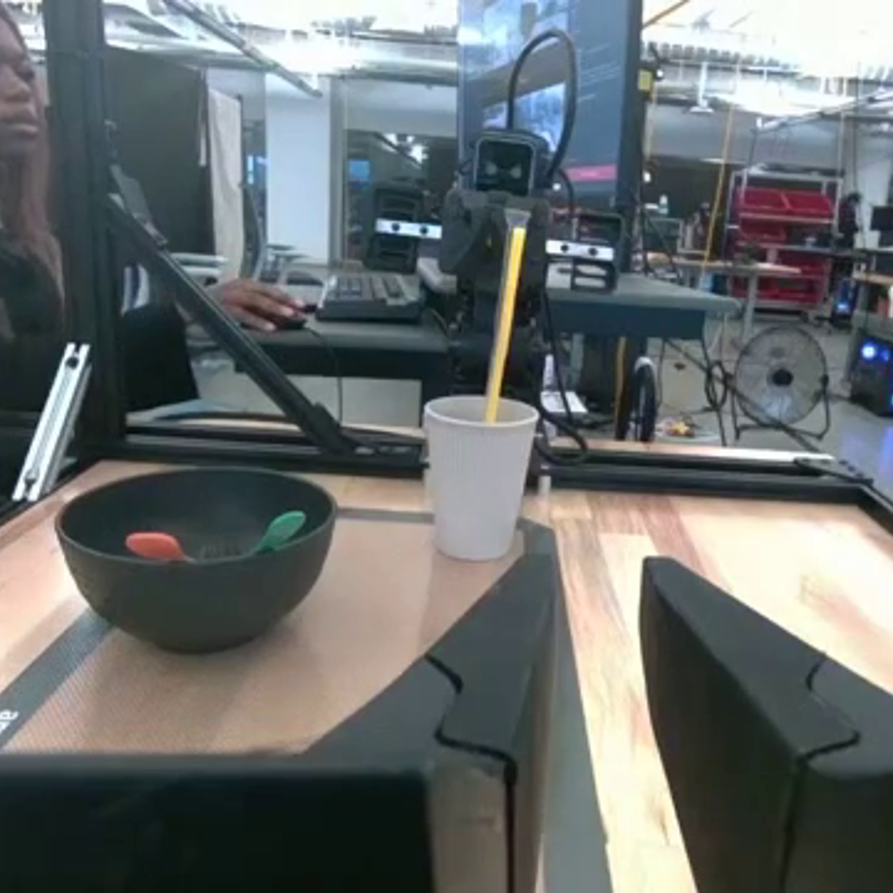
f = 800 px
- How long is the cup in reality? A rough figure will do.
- 13 cm
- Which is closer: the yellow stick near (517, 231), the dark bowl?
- the dark bowl
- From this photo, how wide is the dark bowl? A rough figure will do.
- 13 cm
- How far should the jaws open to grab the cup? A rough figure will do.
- 7 cm
